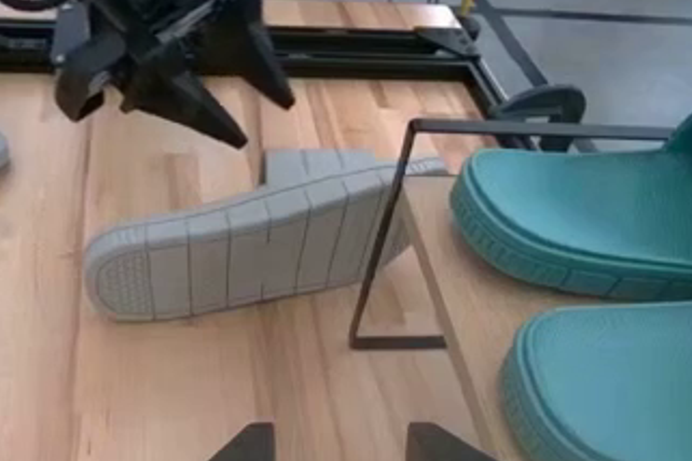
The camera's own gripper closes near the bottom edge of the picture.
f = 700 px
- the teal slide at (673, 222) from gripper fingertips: 11.7 inches
